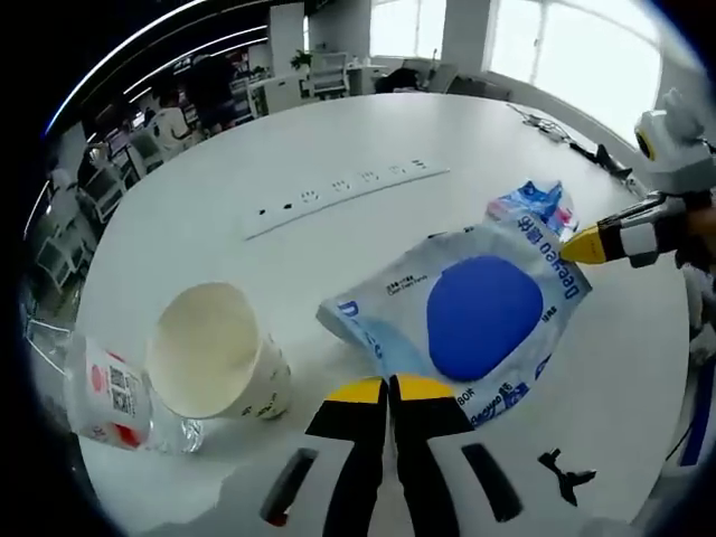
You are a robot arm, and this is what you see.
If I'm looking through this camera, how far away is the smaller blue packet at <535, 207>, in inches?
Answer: The camera is 9.5 inches from the smaller blue packet at <535, 207>.
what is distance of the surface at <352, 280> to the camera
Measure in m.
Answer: The camera is 0.198 meters from the surface at <352, 280>.
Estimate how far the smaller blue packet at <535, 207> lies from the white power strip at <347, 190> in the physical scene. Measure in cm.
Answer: roughly 23.6 centimeters
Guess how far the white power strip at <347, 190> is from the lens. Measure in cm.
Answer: Close to 27.6 centimeters.
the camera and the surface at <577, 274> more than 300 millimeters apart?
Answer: No.
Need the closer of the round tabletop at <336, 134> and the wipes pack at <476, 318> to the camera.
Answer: The wipes pack, it seems.
